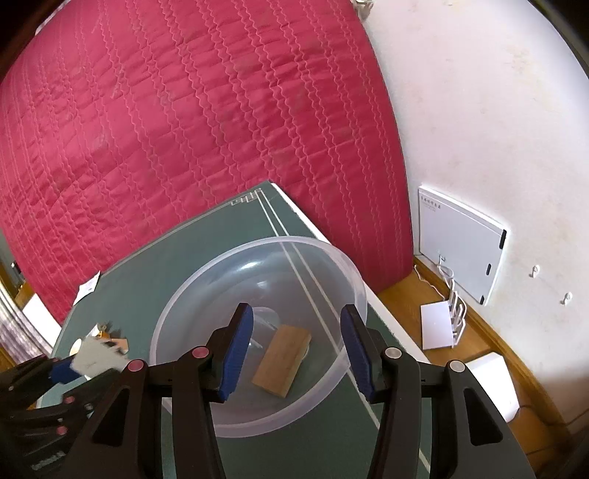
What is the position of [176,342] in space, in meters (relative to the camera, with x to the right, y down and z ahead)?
(-0.132, 0.104, 0.214)

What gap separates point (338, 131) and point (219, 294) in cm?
59.4

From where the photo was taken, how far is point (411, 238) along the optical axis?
921mm

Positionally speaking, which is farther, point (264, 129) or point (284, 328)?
point (264, 129)

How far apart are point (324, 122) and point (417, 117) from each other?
31.7cm

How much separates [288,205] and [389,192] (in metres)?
0.519

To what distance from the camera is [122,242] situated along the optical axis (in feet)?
1.883

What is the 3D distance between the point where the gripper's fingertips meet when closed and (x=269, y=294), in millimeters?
128

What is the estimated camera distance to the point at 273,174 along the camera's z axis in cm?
63.7

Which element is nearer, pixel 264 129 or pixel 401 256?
pixel 264 129

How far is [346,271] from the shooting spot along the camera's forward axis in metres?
0.196

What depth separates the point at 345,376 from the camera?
0.153m

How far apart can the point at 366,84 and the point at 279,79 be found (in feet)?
0.943

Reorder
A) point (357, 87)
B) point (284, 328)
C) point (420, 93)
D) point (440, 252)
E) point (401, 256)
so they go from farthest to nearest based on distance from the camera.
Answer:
point (401, 256)
point (440, 252)
point (357, 87)
point (420, 93)
point (284, 328)

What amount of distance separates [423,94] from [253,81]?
1.663ft

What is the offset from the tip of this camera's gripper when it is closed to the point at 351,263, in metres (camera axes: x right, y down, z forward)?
(0.049, -0.024, 0.071)

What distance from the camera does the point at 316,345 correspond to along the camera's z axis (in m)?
0.183

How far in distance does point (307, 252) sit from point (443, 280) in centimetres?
84.5

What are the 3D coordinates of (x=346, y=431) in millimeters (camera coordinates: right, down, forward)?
(35, 125, 117)

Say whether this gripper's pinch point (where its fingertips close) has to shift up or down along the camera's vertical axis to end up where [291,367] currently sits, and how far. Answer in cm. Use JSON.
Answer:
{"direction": "down", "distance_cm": 5.2}

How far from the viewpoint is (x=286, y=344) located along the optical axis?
173 millimetres

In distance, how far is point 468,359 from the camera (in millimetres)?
605

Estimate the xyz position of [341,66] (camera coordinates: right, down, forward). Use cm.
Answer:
(14.1, -56.5, 52.1)

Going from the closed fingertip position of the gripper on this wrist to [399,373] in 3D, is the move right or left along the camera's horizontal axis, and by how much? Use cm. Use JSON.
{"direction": "right", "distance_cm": 3.4}

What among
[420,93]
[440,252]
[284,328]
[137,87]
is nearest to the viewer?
[284,328]

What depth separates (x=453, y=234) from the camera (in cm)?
65.8
